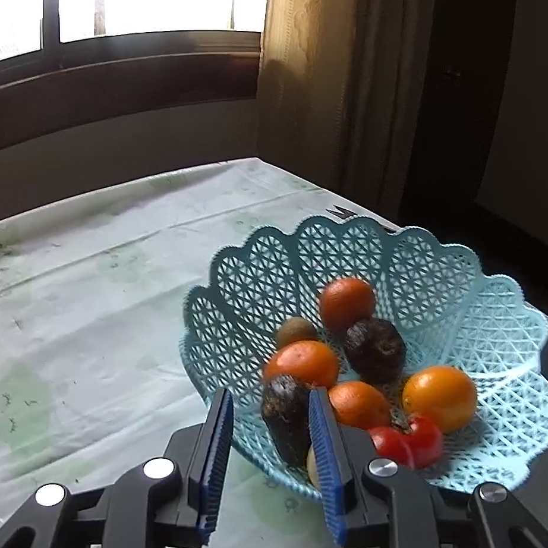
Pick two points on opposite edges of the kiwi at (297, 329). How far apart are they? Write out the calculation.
Real span: about 2.4 cm
Opposite edges: (275, 335), (314, 326)
Span in pixels = sqrt((314 - 275)^2 + (335 - 326)^2) = 40 px
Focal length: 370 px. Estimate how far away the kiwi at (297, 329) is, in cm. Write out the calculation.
Distance from the camera = focal length * real span / span in pixels = 370 * 2.4 / 40 = 22.2 cm
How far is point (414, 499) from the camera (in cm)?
6.3
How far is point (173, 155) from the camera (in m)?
0.71
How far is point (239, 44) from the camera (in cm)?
74.3
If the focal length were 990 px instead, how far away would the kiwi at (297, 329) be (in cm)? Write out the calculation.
Distance from the camera = focal length * real span / span in pixels = 990 * 2.4 / 40 = 59.4 cm
